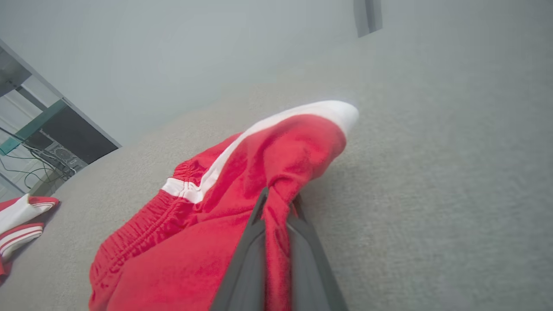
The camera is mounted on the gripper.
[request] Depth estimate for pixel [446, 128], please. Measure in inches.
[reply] Roughly 5.9 in.
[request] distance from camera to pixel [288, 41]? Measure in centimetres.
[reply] Roughly 60.6 cm.
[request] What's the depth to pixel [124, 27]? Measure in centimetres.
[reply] Roughly 56.7 cm.
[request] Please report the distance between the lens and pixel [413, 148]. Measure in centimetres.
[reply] Roughly 14.9 cm.
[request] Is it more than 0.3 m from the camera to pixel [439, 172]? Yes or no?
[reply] No.
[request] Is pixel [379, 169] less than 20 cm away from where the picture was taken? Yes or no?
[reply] Yes.
